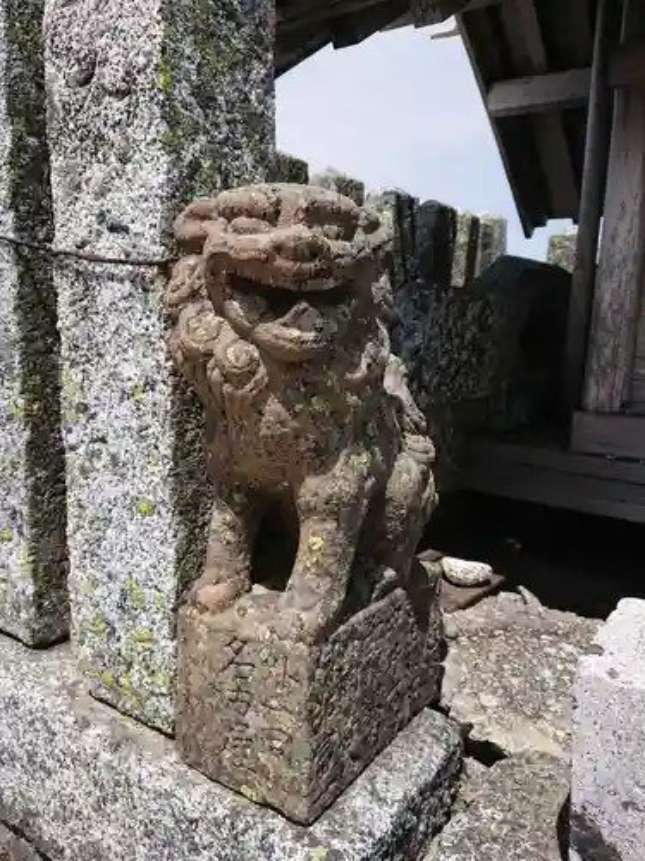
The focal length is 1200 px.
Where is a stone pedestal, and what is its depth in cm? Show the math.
Position in the image: (301, 694)
Edge pixels: (178, 739), (442, 643)
Span in pixels = sqrt((442 - 178)**2 + (739 - 643)**2) = 281 px
Real span ~ 25.0 cm
Depth = focal length * real span / span in pixels = 1200 * 25.0 / 281 = 106.8 cm
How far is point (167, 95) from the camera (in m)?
1.039
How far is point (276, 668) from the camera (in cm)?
103.0
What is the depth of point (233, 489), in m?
1.081
